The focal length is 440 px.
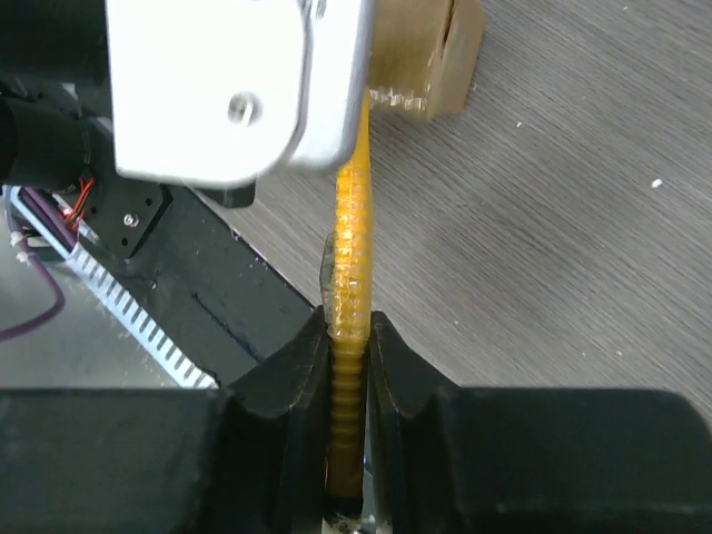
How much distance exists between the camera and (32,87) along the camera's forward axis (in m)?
0.358

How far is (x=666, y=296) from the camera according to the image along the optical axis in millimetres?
238

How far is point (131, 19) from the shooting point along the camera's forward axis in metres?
0.074

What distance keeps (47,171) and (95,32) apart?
245mm

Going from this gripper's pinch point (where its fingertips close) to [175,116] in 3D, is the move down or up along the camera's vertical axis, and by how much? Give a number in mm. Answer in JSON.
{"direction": "up", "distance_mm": 46}

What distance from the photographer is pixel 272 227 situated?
31.0cm

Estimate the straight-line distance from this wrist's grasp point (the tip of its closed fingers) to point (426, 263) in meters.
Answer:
0.138

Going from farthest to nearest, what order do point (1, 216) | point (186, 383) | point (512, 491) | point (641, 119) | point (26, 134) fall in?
point (1, 216) → point (186, 383) → point (26, 134) → point (641, 119) → point (512, 491)

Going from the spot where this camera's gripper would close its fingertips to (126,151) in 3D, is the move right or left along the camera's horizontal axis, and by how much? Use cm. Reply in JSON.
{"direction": "left", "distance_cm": 4.2}

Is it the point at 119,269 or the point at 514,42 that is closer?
the point at 514,42

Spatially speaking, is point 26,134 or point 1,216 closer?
point 26,134

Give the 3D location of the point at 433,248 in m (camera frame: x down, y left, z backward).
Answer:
(-0.011, -0.048, -0.276)

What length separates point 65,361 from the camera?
0.383 meters

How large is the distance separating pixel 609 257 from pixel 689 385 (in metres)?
0.082

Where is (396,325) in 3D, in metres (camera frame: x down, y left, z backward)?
(0.039, -0.026, -0.287)

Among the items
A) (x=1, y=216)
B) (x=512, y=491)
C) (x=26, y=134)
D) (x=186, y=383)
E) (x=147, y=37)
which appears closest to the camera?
(x=512, y=491)

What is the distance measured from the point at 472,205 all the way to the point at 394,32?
12.1 centimetres

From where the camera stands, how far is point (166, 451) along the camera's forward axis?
0.031 m

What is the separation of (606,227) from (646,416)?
0.804 feet

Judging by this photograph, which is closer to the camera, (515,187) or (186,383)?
(515,187)

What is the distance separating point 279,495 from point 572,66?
26.7cm

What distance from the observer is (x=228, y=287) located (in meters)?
0.324

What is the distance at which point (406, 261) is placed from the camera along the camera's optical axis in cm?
28.2

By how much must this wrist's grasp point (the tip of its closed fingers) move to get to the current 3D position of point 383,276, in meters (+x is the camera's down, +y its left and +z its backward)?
(-0.011, -0.020, -0.138)

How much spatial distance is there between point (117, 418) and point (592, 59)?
0.933ft

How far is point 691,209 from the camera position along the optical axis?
0.758 feet

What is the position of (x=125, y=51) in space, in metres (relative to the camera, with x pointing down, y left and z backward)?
(-0.038, 0.041, -0.076)
